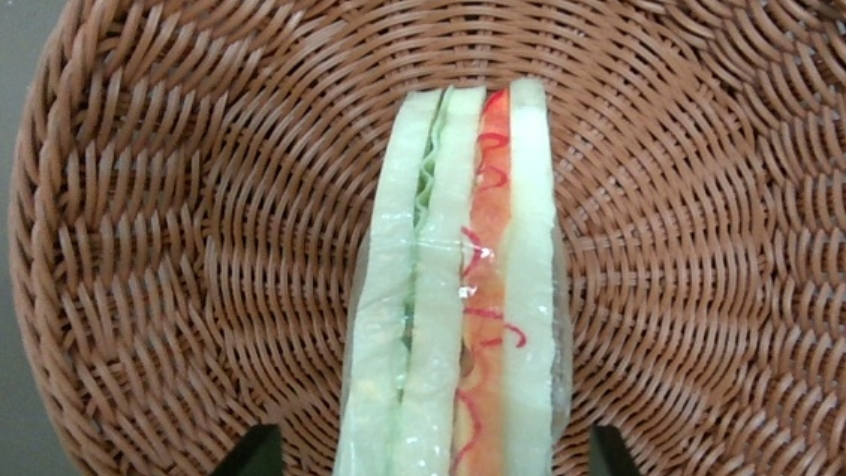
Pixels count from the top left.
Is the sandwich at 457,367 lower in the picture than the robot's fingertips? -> no
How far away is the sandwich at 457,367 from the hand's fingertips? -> 3.8 centimetres
